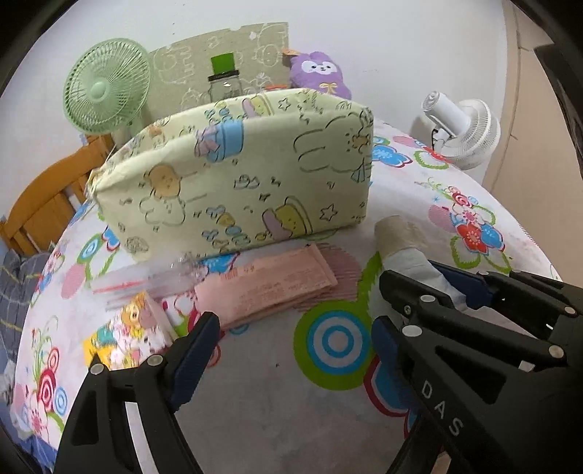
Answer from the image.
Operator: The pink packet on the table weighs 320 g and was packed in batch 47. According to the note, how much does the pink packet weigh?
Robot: The pink packet weighs 320 g.
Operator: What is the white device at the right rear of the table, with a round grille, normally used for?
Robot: Blowing air to cool people
Operator: How much distance lies between the white fan @ (463, 127) and the purple plush @ (321, 74), point to point? I need it in centimetres. Format: JSON
Robot: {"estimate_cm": 47.5}
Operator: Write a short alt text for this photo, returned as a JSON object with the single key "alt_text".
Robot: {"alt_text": "A black robotic gripper reaching over a table with a colourful patterned cloth, with a large cartoon-print box and several small items on it."}
Operator: Farther one, the purple plush @ (321, 74) or the pink packet @ (265, 287)? Format: JSON
Robot: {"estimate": "purple plush"}
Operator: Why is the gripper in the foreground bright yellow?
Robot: The gripper in the foreground is black, not bright yellow.
